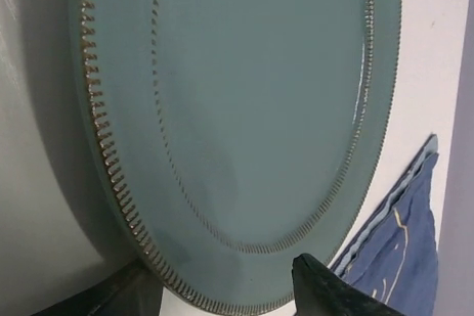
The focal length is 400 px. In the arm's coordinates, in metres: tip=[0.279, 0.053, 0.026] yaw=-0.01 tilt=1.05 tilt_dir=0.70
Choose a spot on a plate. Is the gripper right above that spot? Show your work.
Plate: pixel (239, 84)
Going straight down, the gripper lands at: (209, 256)
Gap right in the picture ≈ 0.032 m
Gap up in the picture ≈ 0.063 m
Picture right, in the arm's axes = (cos(yaw), sin(yaw)) = (cos(-0.01), sin(-0.01)) = (1.000, -0.010)
Picture up, in the arm's axes = (-sin(yaw), cos(yaw)) = (0.010, 1.000)
Move = gap right * picture right + gap up * picture up = 0.032 * (1.000, -0.010) + 0.063 * (0.010, 1.000) = (0.033, 0.063) m
Target = tip + move = (0.279, 0.053) + (0.033, 0.063) = (0.312, 0.116) m
Length of the move = sqrt(0.033^2 + 0.063^2) = 0.071 m
Lined up (within 0.02 m)? 0.071 >= 0.02, so no
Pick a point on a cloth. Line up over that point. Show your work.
Cloth: pixel (388, 262)
Going straight down, the gripper lands at: (209, 256)
Gap right in the picture ≈ 0.242 m
Gap up in the picture ≈ -0.086 m
Picture right, in the arm's axes = (cos(yaw), sin(yaw)) = (cos(-0.01), sin(-0.01)) = (1.000, -0.010)
Picture up, in the arm's axes = (-sin(yaw), cos(yaw)) = (0.010, 1.000)
Move = gap right * picture right + gap up * picture up = 0.242 * (1.000, -0.010) + (-0.086) * (0.010, 1.000) = (0.241, -0.088) m
Target = tip + move = (0.279, 0.053) + (0.241, -0.088) = (0.520, -0.035) m
Length of the move = sqrt(0.241^2 + (-0.088)^2) = 0.257 m
Lined up before moving (within 0.02 m)? 0.257 >= 0.02, so no
